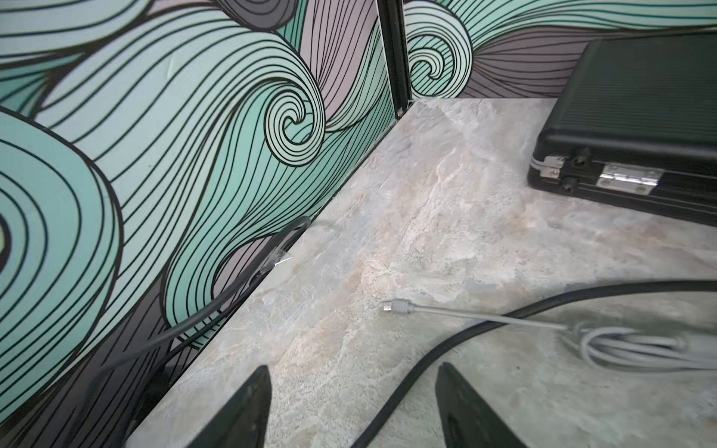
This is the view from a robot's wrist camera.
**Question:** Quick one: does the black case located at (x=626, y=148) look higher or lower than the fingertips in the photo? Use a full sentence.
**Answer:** In the photo, the black case located at (x=626, y=148) appears higher than the fingertips.

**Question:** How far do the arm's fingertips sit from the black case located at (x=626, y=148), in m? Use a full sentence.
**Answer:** Distance from the claw tips to the black case located at (x=626, y=148) is estimated at 0.258 meters.

